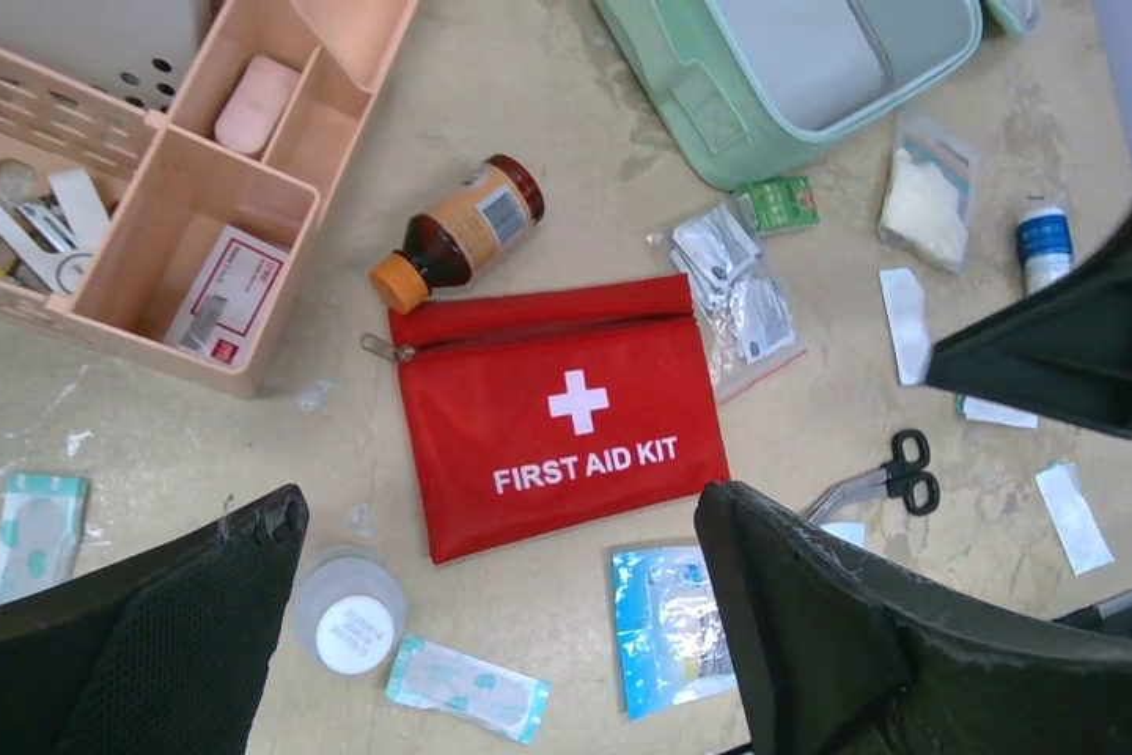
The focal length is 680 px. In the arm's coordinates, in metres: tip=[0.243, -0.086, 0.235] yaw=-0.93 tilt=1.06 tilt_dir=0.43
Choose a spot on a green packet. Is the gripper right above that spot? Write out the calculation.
Green packet: pixel (779, 208)
Going straight down, the gripper lands at: (383, 508)
Error right in the picture ≈ 0.247 m
Error up in the picture ≈ 0.200 m
Picture right, in the arm's axes = (cos(yaw), sin(yaw)) = (cos(-0.93), sin(-0.93)) = (0.598, -0.802)
Picture up, in the arm's axes = (-sin(yaw), cos(yaw)) = (0.802, 0.598)
Move = error right × picture right + error up × picture up = 0.247 × (0.598, -0.802) + 0.200 × (0.802, 0.598) = (0.308, -0.078) m
Target = tip + move = (0.243, -0.086) + (0.308, -0.078) = (0.551, -0.164) m
Distance to move = √(0.308² + (-0.078)²) = 0.318 m
Lined up (within 0.02 m)? 0.318 ≥ 0.02, so no
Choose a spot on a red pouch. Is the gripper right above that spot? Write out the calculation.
Red pouch: pixel (557, 386)
Going straight down, the gripper lands at: (383, 508)
Error right in the picture ≈ 0.091 m
Error up in the picture ≈ 0.068 m
Picture right, in the arm's axes = (cos(yaw), sin(yaw)) = (cos(-0.93), sin(-0.93)) = (0.598, -0.802)
Picture up, in the arm's axes = (-sin(yaw), cos(yaw)) = (0.802, 0.598)
Move = error right × picture right + error up × picture up = 0.091 × (0.598, -0.802) + 0.068 × (0.802, 0.598) = (0.109, -0.032) m
Target = tip + move = (0.243, -0.086) + (0.109, -0.032) = (0.352, -0.118) m
Distance to move = √(0.109² + (-0.032)²) = 0.114 m
Lined up (within 0.02 m)? 0.114 ≥ 0.02, so no
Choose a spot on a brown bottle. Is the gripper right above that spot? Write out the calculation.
Brown bottle: pixel (459, 235)
Going straight down, the gripper lands at: (383, 508)
Error right in the picture ≈ 0.024 m
Error up in the picture ≈ 0.136 m
Picture right, in the arm's axes = (cos(yaw), sin(yaw)) = (cos(-0.93), sin(-0.93)) = (0.598, -0.802)
Picture up, in the arm's axes = (-sin(yaw), cos(yaw)) = (0.802, 0.598)
Move = error right × picture right + error up × picture up = 0.024 × (0.598, -0.802) + 0.136 × (0.802, 0.598) = (0.123, 0.062) m
Target = tip + move = (0.243, -0.086) + (0.123, 0.062) = (0.366, -0.024) m
Distance to move = √(0.123² + 0.062²) = 0.138 m
Lined up (within 0.02 m)? 0.138 ≥ 0.02, so no
